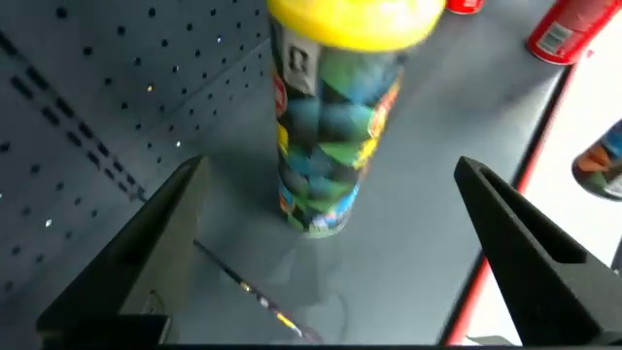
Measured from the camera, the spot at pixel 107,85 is 23 cm away.
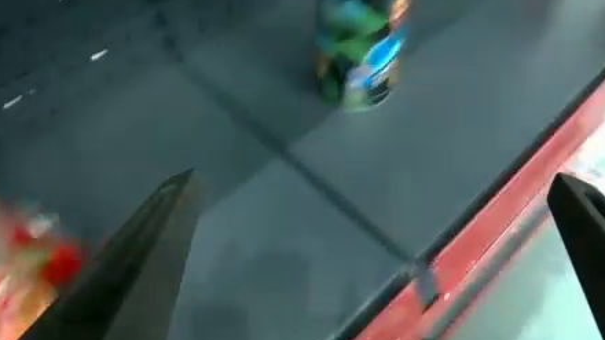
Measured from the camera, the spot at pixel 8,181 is 37 cm away.
